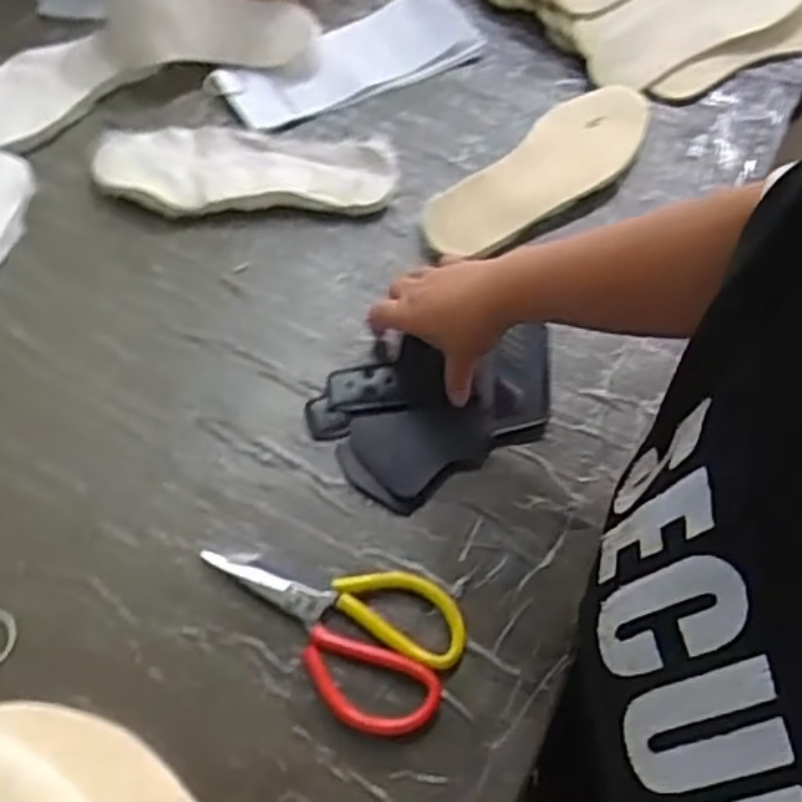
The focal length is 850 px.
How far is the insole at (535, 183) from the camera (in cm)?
79.9
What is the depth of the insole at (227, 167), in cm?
79.6
